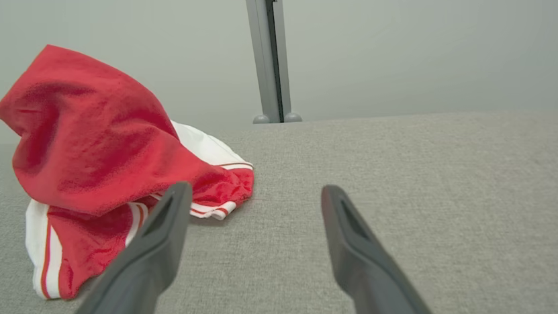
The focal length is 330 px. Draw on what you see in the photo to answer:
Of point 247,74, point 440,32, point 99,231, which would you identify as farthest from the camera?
point 247,74

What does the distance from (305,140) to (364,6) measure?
352 millimetres

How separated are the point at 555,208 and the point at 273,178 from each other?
221 millimetres

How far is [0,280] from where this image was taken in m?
0.233

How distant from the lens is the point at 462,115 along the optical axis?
40.9cm

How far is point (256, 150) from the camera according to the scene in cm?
36.5

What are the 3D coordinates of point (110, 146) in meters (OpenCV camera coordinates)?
(-0.121, -0.008, 0.230)

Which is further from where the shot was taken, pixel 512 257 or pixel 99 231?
pixel 99 231

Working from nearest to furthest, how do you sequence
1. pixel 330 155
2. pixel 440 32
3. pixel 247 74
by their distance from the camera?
pixel 330 155
pixel 440 32
pixel 247 74

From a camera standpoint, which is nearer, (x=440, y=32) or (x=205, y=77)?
(x=440, y=32)

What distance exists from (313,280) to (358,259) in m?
0.144

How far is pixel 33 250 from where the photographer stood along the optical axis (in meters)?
0.230

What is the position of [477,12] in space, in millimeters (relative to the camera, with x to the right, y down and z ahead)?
(336, -246, 582)

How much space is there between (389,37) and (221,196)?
1.617 feet

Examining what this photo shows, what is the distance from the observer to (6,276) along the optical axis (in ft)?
0.771

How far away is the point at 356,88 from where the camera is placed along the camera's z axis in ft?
2.224

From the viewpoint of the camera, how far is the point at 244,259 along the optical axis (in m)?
0.229

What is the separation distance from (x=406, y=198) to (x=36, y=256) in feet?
0.945

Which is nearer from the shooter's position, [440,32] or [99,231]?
[99,231]

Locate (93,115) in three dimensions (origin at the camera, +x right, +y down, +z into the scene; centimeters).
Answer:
(-12.7, -2.9, 22.0)

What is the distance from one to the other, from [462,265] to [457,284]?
0.65 inches

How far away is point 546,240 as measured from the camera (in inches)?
8.80

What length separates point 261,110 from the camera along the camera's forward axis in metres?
0.729
